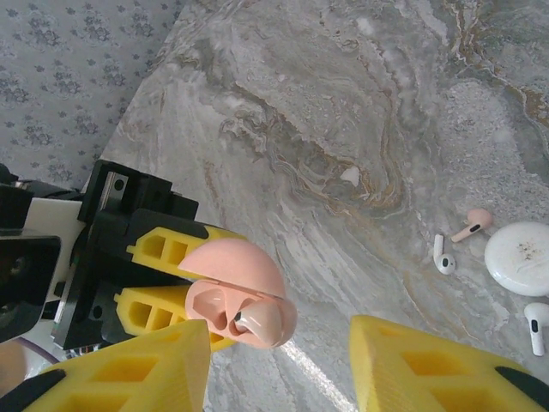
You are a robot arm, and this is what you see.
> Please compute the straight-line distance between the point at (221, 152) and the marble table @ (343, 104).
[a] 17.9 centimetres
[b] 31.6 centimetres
a
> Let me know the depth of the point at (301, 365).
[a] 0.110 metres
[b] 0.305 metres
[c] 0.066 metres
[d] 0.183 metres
b
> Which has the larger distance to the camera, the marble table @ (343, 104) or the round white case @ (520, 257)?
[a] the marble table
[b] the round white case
a
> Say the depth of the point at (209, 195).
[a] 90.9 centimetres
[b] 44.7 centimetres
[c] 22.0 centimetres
b
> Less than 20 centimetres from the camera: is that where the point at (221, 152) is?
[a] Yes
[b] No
b
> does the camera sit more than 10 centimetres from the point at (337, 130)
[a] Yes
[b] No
a
